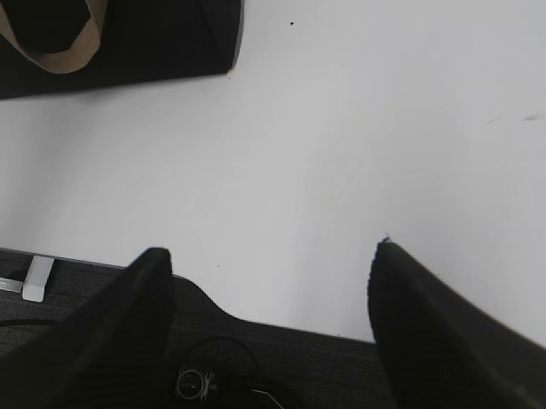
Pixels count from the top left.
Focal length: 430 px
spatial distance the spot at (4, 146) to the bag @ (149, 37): 183 mm
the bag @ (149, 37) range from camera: 351 mm
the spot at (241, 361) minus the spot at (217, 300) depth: 777 mm
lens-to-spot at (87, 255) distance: 363 mm
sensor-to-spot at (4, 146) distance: 413 mm
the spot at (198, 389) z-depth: 874 mm
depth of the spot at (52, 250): 370 mm
